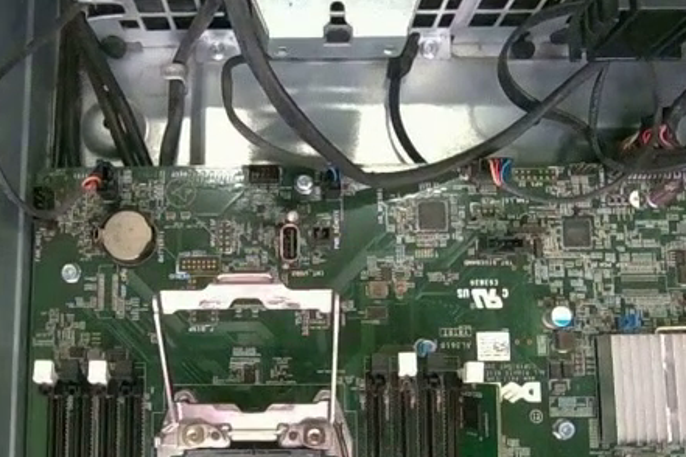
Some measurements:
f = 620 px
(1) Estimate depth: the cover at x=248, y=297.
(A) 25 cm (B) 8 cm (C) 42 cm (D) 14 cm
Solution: A
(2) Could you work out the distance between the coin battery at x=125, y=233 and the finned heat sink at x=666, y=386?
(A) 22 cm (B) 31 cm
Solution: A
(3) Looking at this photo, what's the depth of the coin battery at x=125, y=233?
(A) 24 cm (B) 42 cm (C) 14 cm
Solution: A
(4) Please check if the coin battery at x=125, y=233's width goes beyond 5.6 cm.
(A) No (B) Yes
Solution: A
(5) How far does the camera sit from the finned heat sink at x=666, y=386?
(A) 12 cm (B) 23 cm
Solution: B
